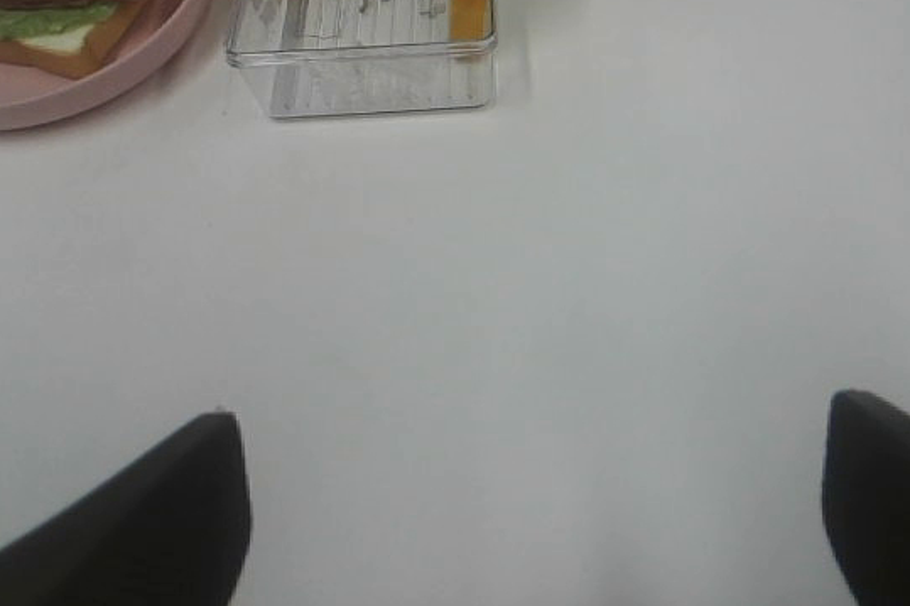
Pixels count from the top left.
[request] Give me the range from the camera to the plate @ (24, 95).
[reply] 18 in
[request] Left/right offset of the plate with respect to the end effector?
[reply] 10 in left
